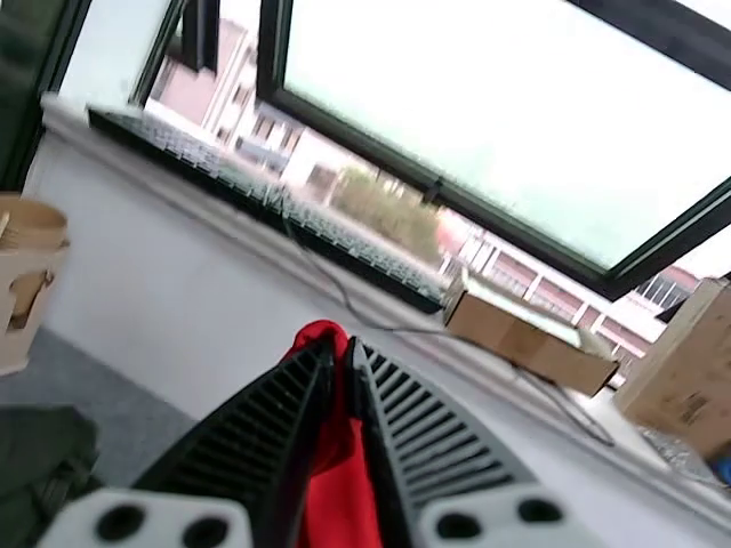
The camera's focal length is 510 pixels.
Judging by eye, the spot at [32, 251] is 493 millimetres from the camera.
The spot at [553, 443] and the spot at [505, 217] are 271 millimetres apart.
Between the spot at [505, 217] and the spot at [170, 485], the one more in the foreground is the spot at [170, 485].
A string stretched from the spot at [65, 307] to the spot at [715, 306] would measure 768 millimetres.
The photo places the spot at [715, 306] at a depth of 565 millimetres.
